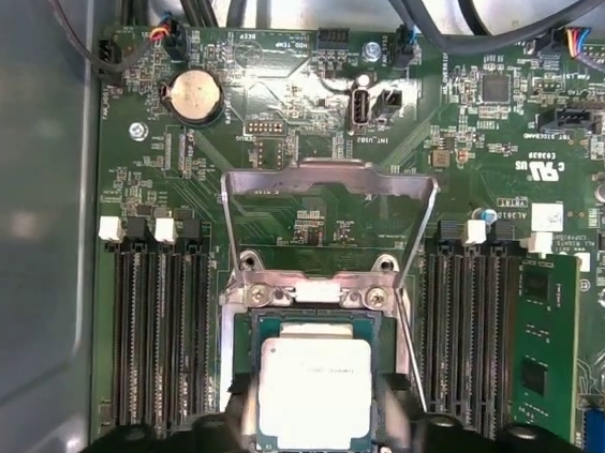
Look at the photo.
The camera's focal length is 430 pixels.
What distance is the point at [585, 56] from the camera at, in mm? approximately 174mm
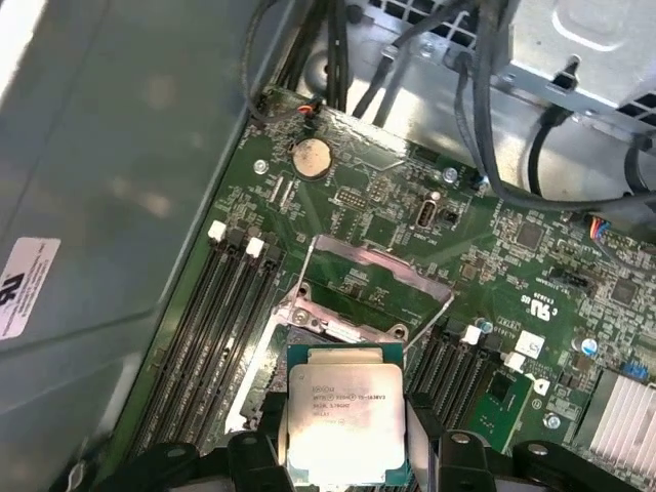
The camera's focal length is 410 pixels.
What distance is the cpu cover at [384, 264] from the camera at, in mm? approximately 216mm
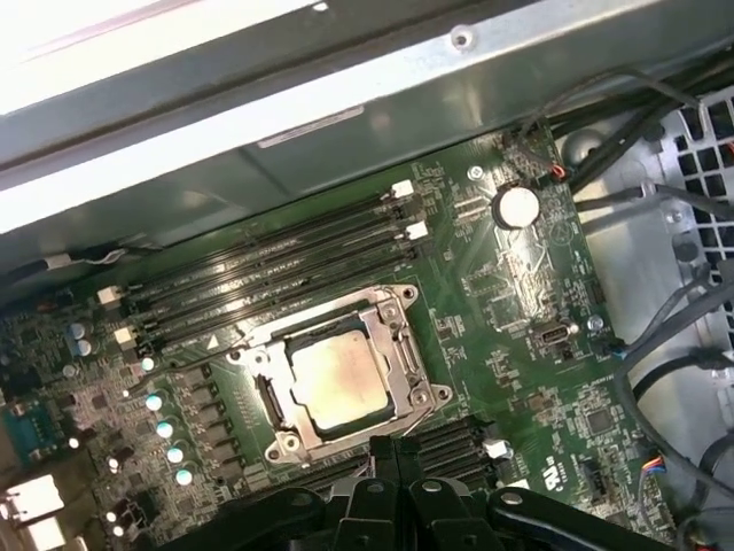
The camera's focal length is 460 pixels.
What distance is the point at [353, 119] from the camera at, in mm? approximately 132mm
